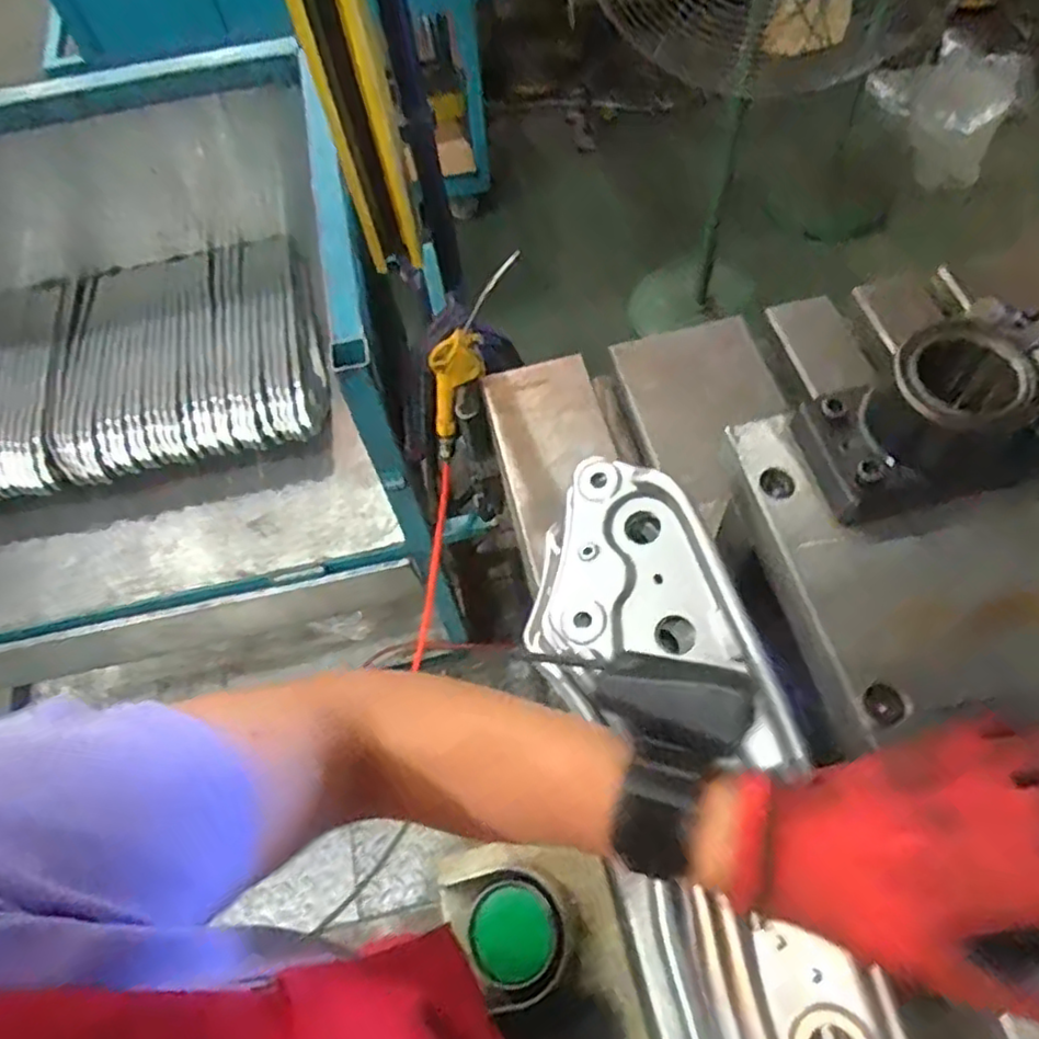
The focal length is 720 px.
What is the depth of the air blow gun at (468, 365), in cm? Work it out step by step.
Edges: (513, 251), (443, 462)
Physical size: about 23.6 cm
Size in pixels = sqrt((513 - 443)^2 + (462 - 251)^2) = 222 px
Depth = focal length * physical size / size in pixels = 720 * 23.6 / 222 = 76.5 cm
